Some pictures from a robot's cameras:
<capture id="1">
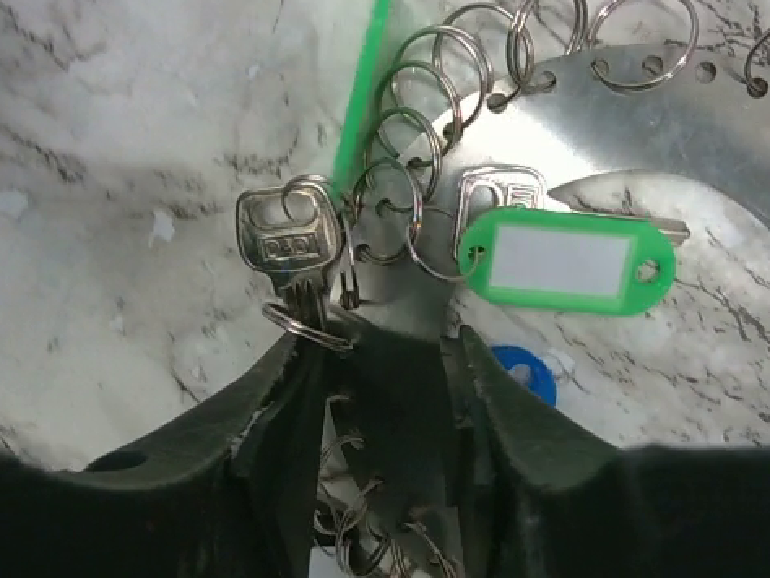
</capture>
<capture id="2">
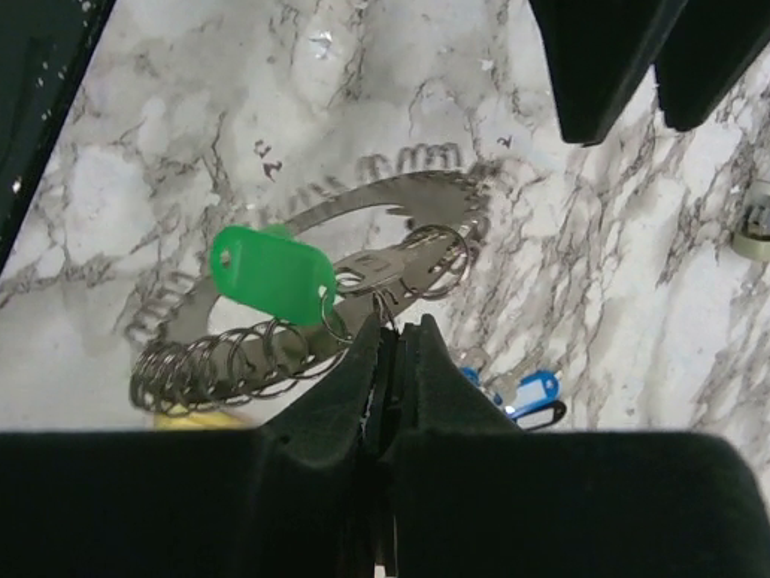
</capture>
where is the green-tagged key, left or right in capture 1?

right

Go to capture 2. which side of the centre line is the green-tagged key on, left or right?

left

